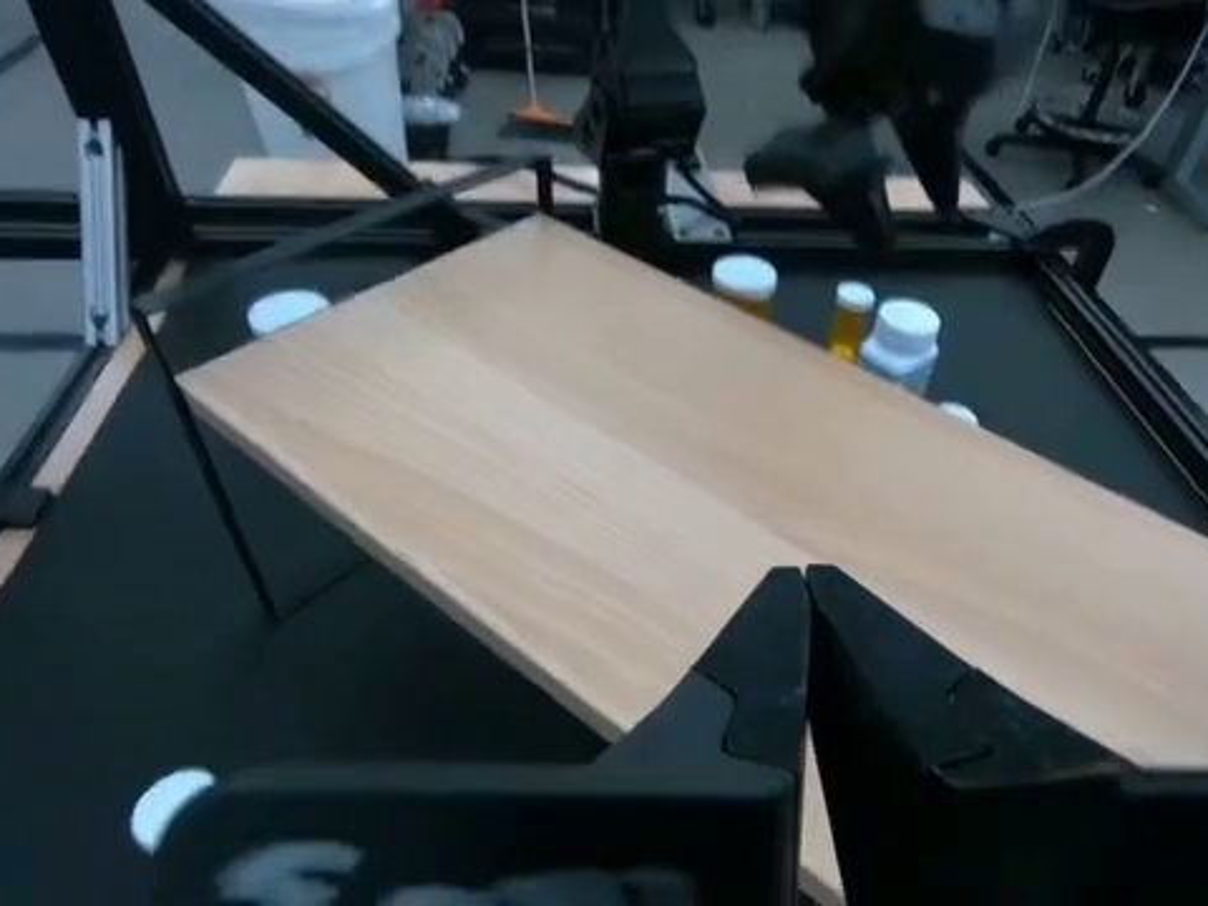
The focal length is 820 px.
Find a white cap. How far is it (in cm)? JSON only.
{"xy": [743, 275], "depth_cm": 56.3}
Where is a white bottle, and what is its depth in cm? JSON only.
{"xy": [899, 351], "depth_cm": 51.7}
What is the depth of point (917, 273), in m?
0.72
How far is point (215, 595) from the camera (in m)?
0.41
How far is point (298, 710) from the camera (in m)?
0.37
